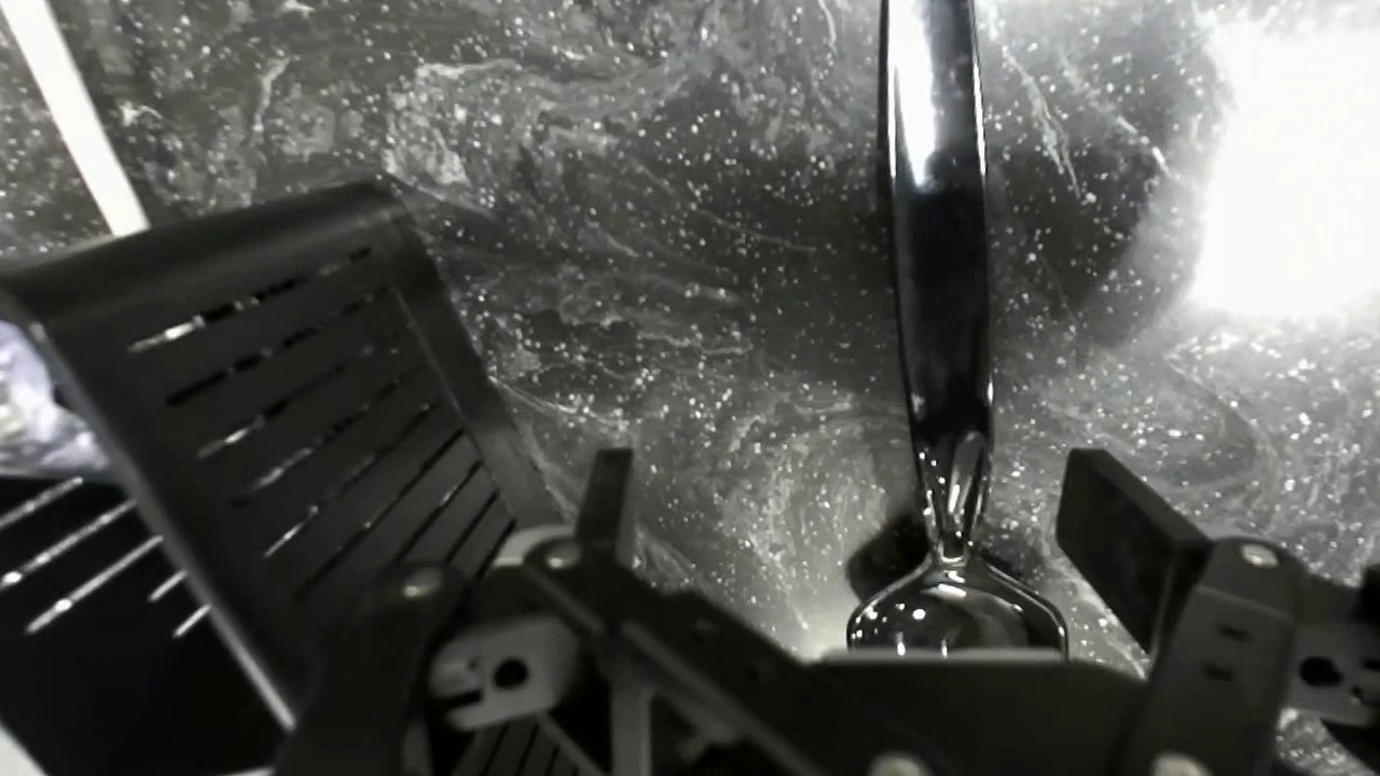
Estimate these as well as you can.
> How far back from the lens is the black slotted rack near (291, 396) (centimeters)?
15
